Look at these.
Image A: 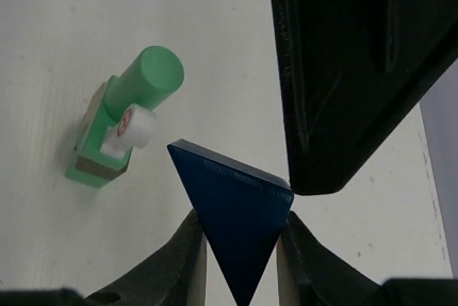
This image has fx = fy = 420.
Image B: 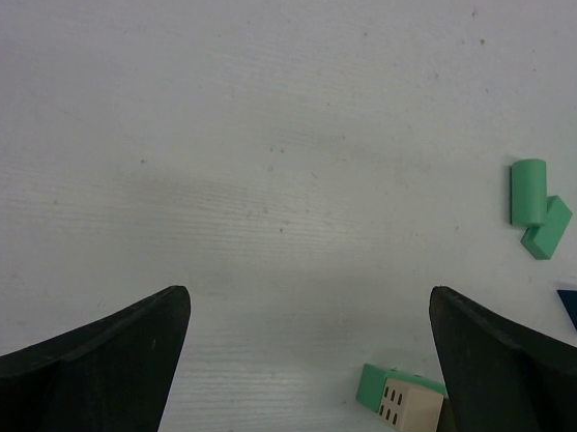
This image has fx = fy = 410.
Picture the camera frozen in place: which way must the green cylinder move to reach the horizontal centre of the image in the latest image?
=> left
